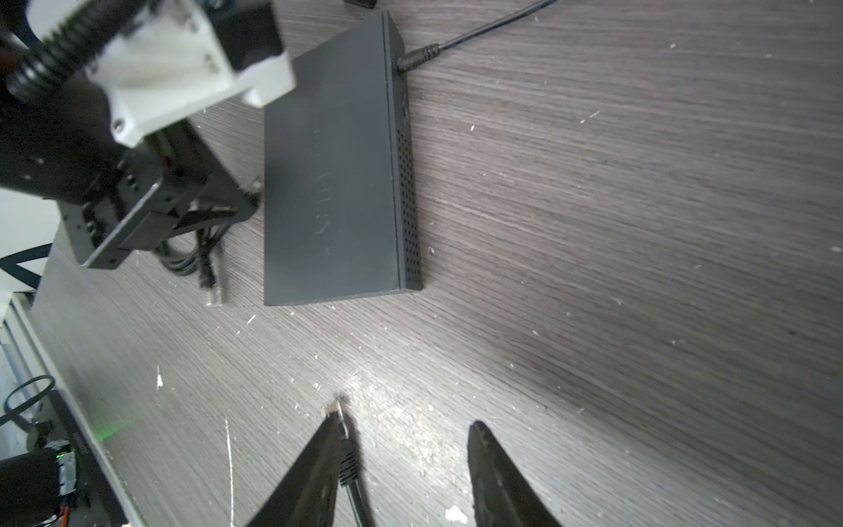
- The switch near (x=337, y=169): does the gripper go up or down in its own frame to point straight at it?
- Up.
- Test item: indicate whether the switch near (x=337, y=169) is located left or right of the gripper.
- Left.
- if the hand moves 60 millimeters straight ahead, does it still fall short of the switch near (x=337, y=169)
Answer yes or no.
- Yes.
